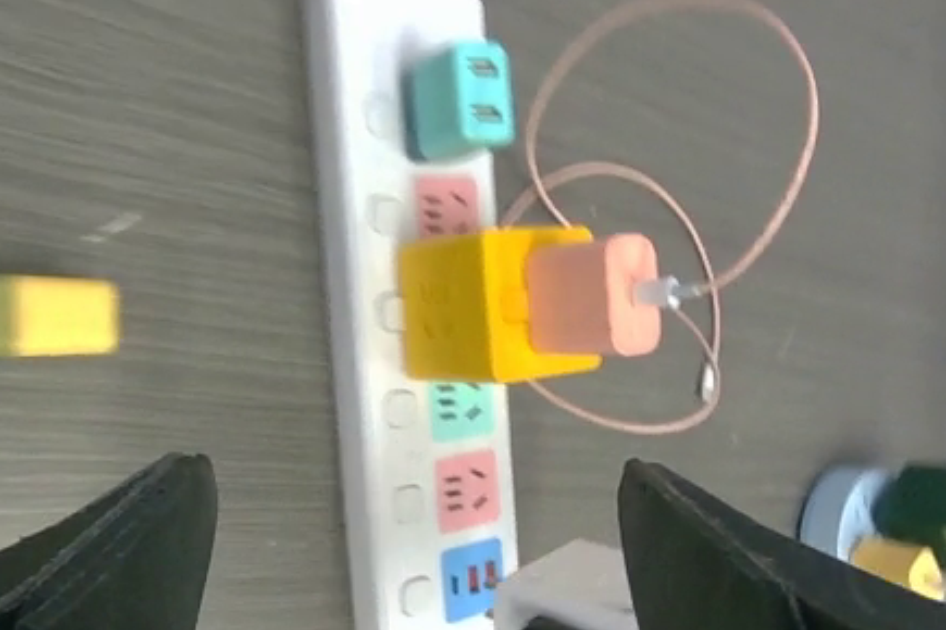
Q: If a wiper moved leftward across the whole photo, which would it pass later, the white power strip at [425, 448] or the pink plug at [586, 309]?
A: the white power strip
Q: If this camera image were flipped horizontally twice, which side of the pink plug at [586, 309] would the white power strip at [425, 448] be on: right or left?
A: left
